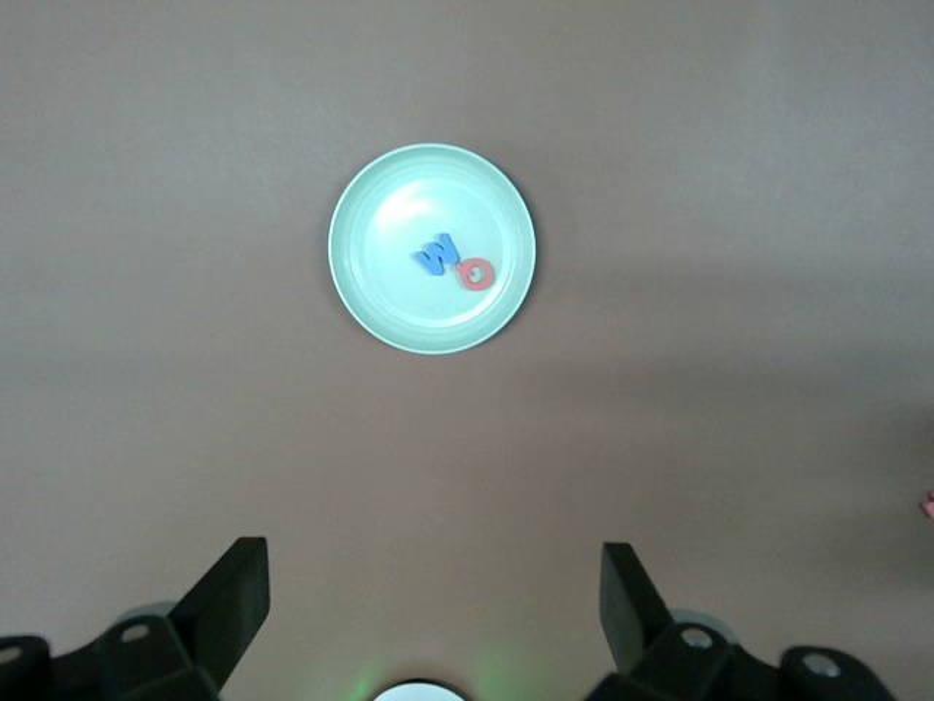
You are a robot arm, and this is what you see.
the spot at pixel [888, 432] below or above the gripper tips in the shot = above
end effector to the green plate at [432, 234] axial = 16.1 inches
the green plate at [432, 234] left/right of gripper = left
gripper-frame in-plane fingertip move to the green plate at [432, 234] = left 1.1 inches, then up 5.8 inches
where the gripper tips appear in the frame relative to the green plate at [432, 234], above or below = below
